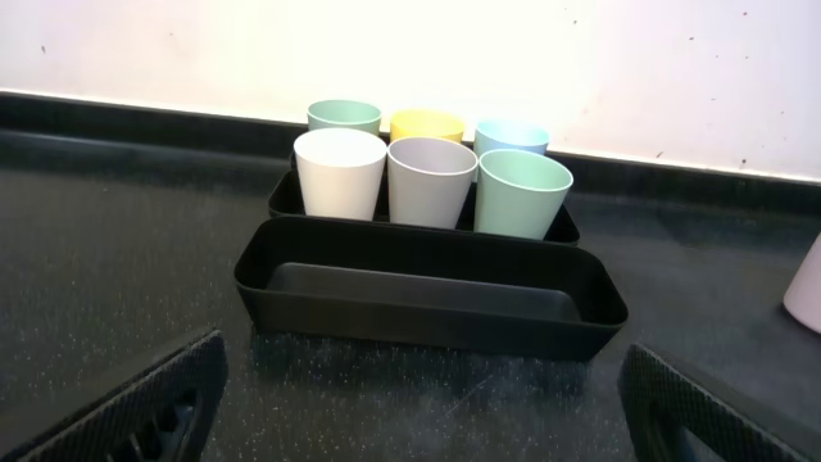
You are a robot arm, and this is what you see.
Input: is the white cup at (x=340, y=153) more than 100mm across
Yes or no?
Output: no
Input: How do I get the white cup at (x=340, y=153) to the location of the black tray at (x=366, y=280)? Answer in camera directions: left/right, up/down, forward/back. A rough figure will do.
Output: right by 25mm, down by 109mm and back by 24mm
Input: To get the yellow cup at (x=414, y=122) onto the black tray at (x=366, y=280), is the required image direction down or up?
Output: down
